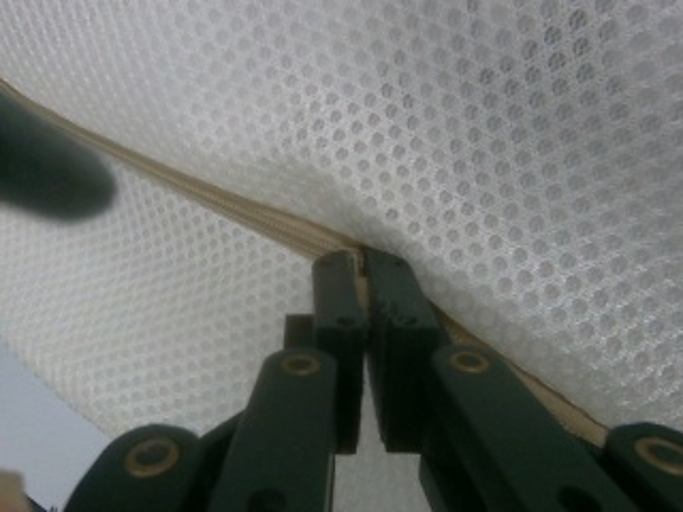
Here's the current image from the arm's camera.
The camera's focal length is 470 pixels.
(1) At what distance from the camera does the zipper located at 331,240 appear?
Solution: Approx. 4.5in
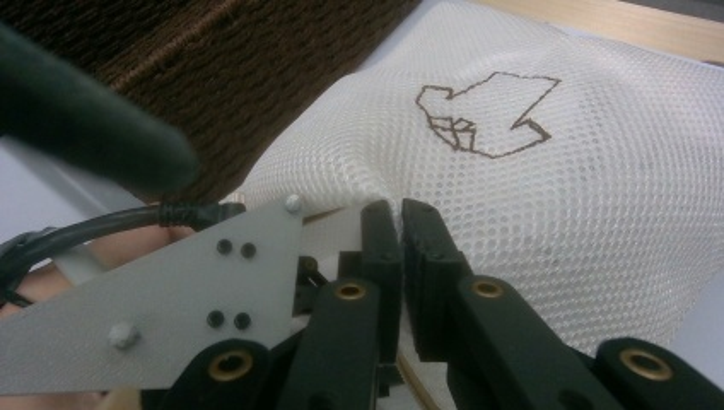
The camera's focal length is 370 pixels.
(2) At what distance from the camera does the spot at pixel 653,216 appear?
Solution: Approx. 5.0in
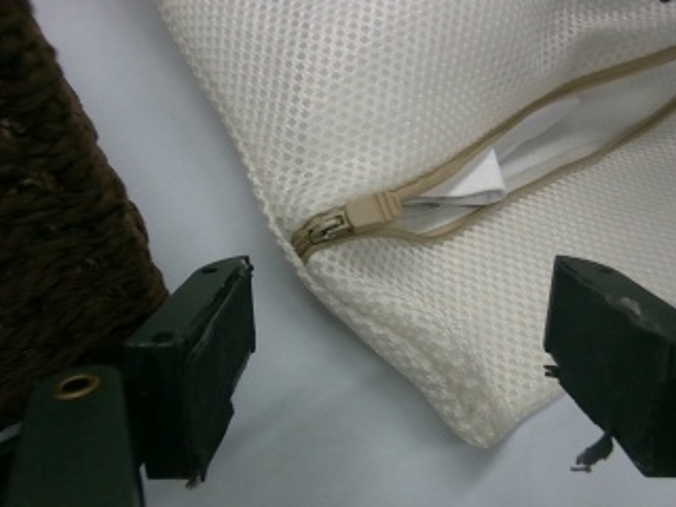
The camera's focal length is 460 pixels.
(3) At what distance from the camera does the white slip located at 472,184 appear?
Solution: Approx. 6.1in
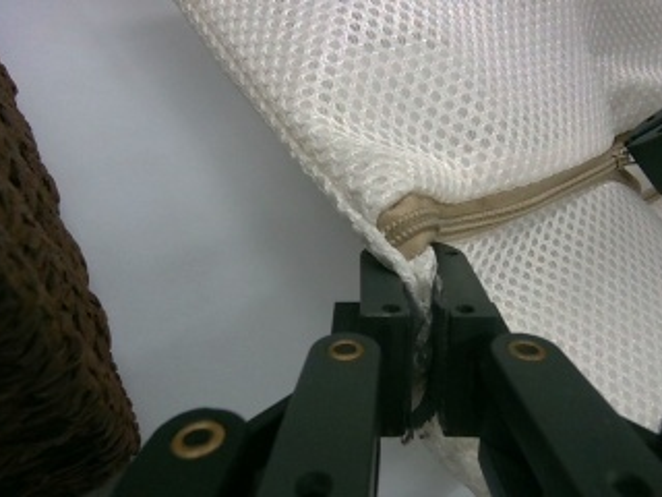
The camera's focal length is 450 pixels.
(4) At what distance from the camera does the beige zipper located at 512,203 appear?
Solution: Approx. 6.1in
